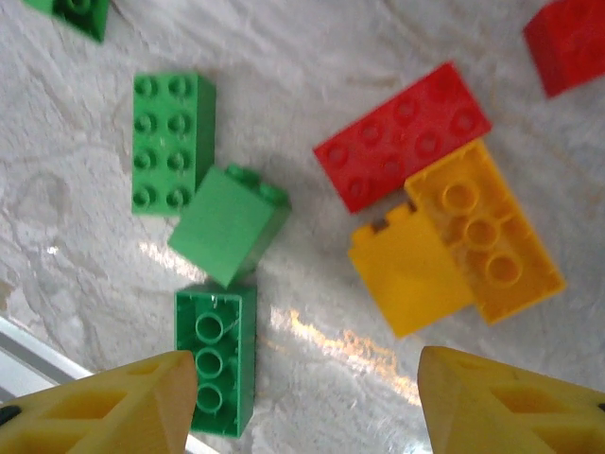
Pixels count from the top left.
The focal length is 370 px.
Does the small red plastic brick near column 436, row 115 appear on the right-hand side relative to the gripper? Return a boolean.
True
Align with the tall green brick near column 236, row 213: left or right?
Left for the tall green brick near column 236, row 213.
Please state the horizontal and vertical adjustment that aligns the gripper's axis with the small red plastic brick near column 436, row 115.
It's 5.1 cm right and 5.0 cm up.
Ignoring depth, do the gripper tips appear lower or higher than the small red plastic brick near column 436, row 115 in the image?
The gripper tips are lower in the image.
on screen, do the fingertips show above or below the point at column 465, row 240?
The fingertips appear below the point at column 465, row 240 in the frame.
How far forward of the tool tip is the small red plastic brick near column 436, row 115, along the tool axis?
7.8 cm ahead.
